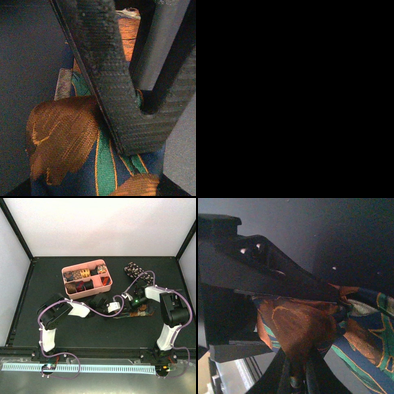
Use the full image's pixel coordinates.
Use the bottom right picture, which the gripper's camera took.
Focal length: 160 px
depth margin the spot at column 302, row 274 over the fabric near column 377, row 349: 3.0 centimeters
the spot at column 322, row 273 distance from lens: 12.7 centimeters
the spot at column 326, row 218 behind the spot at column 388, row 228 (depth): 3.0 centimeters
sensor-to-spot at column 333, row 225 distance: 11.1 centimeters
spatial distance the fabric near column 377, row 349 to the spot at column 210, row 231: 12.1 centimeters
